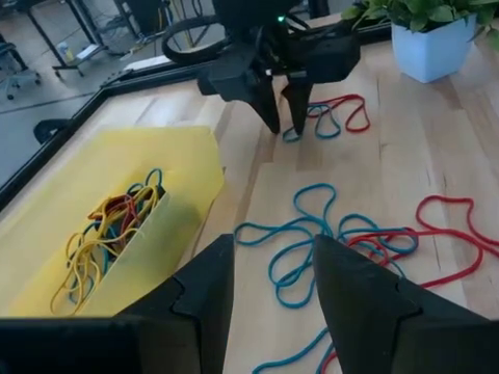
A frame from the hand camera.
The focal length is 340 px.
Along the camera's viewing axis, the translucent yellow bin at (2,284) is 35.0cm out.
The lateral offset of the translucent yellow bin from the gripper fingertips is 26.4cm left.
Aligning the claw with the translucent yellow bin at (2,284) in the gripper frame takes 26.4cm left and 15.7cm down.
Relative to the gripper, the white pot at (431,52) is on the right.
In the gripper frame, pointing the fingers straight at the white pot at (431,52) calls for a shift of 20.5cm right and 7.3cm up.
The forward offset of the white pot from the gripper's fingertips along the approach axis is 31.9cm.
